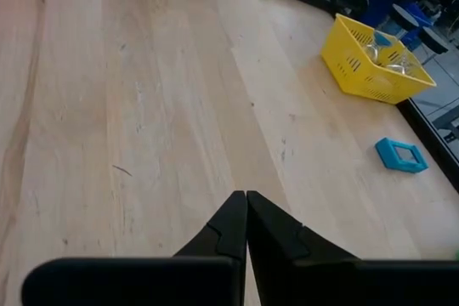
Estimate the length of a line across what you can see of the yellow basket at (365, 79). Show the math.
Real span: about 16.0 cm
Edges: (324, 46), (427, 88)
Apparent span = sqrt((427 - 324)^2 + (88 - 46)^2) = 111 px
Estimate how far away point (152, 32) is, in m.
0.282
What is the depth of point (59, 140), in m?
0.178
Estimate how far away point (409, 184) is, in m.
0.331
